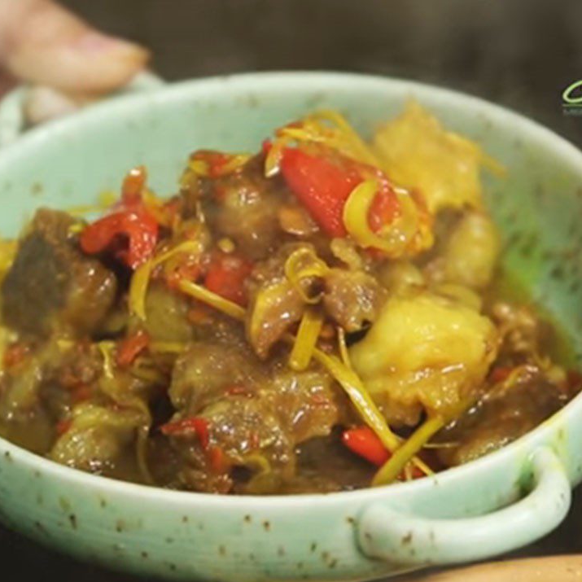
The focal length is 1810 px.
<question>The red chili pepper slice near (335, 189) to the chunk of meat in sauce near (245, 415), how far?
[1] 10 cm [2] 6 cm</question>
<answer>[2] 6 cm</answer>
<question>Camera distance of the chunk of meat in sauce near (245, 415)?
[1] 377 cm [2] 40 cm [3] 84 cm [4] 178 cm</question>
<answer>[2] 40 cm</answer>
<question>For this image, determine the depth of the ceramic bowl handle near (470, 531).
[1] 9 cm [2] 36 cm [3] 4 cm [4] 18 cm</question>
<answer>[2] 36 cm</answer>
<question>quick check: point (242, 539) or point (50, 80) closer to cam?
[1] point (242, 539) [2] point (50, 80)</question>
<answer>[1] point (242, 539)</answer>
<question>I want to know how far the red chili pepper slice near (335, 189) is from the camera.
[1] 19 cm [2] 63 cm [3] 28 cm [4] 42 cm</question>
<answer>[4] 42 cm</answer>
